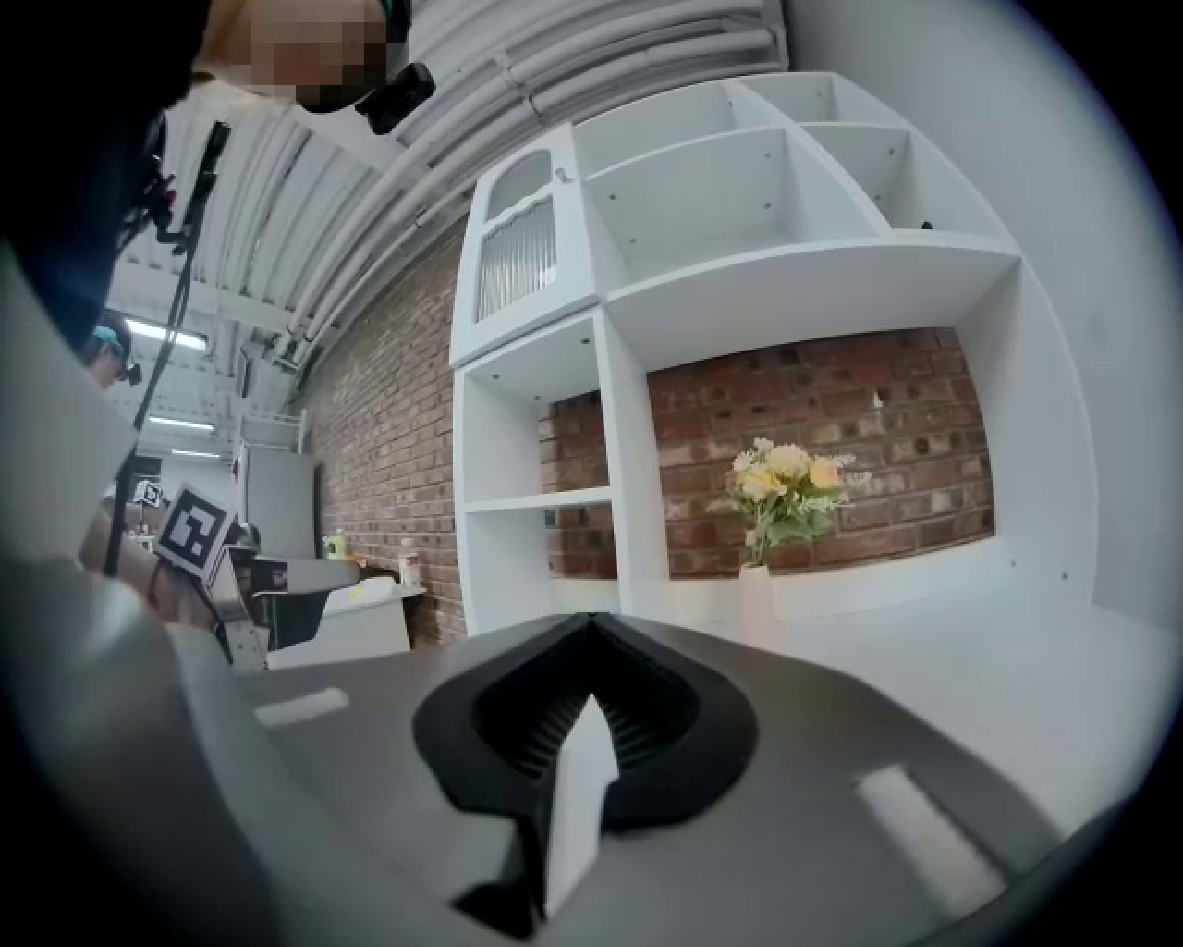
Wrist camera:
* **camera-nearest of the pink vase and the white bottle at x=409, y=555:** pink vase
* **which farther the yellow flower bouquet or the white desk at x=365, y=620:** white desk
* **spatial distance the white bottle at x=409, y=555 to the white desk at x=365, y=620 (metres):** 0.263
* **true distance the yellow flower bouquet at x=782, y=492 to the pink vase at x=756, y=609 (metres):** 0.166
